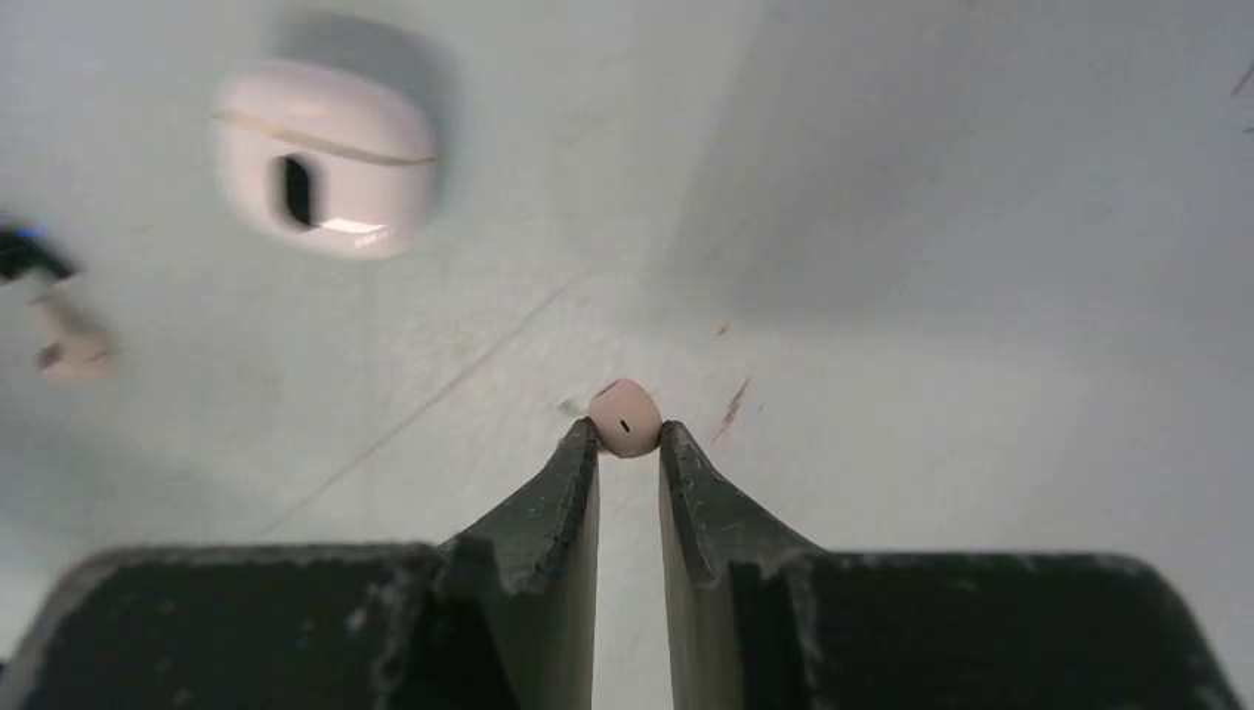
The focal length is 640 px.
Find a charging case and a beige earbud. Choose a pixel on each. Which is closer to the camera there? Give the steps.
Charging case: pixel (324, 139), depth ≈ 14.9 cm
Beige earbud: pixel (76, 358), depth ≈ 21.1 cm
Comparison: 14.9 < 21.1
Closer to the camera: charging case
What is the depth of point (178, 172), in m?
0.187
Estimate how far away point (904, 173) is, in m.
0.149
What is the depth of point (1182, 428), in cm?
16.1
